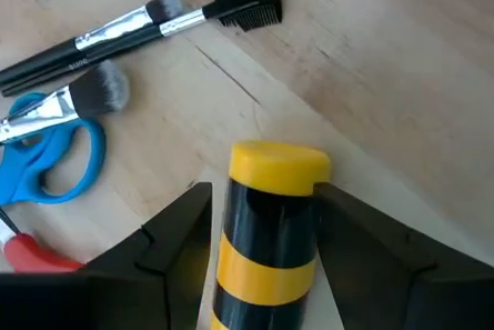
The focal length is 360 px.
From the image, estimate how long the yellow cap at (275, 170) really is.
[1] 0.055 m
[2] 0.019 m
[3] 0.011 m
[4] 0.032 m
4
